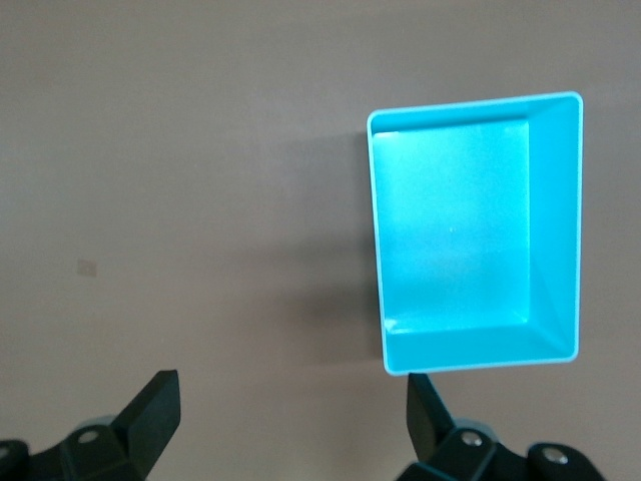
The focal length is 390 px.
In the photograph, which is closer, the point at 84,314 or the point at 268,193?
the point at 268,193

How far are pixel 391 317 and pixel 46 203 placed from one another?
53.4cm

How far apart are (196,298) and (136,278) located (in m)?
0.095

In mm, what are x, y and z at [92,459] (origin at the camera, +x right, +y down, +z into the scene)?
(-58, 55, 97)

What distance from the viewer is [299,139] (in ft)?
1.773

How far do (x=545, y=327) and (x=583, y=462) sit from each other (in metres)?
0.507

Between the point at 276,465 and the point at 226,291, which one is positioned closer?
the point at 226,291

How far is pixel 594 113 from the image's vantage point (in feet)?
1.723

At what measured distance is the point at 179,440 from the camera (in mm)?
620

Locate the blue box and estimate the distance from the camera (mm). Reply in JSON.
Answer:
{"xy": [553, 221], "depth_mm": 494}

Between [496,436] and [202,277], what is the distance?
519 mm

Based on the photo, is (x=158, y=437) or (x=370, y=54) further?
(x=370, y=54)

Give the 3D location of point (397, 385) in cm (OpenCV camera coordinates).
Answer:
(11.4, 22.1, 59.6)

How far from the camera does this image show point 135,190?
0.556 meters

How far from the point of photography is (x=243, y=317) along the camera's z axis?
584 mm

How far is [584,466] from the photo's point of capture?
0.306 feet

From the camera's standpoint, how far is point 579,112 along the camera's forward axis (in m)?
0.428

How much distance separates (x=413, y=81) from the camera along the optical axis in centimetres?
52.4
